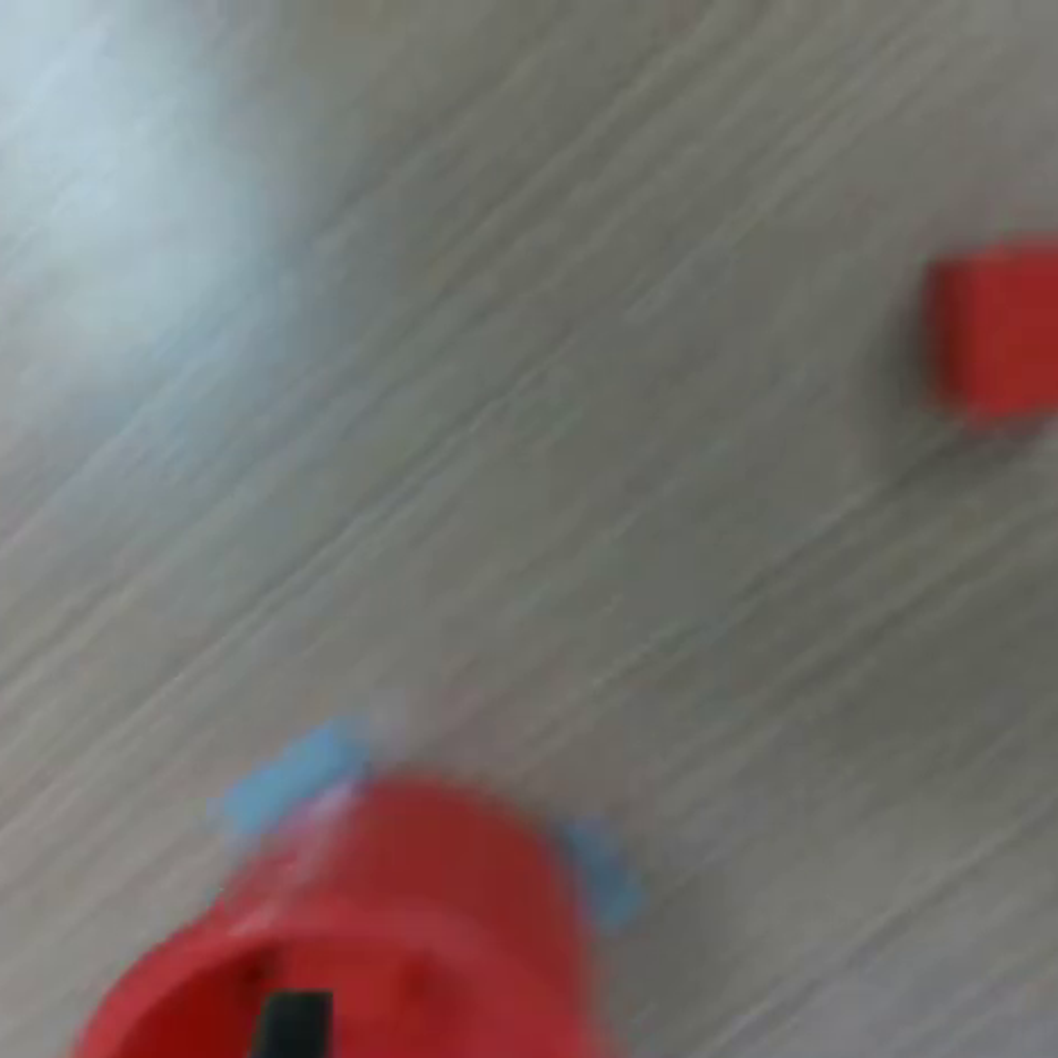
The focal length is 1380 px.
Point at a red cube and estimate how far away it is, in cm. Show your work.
Pixel: (1034, 318)
Edges: (1027, 243), (1047, 414)
Span in pixels = √((1047 − 1027)² + (414 − 243)²) = 172 px
True span ≈ 2.8 cm
Distance from the camera = focal length × true span / span in pixels = 1380 × 2.8 / 172 = 22.5 cm
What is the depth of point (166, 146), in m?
0.265
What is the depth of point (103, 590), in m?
0.286
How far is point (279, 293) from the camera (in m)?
0.269
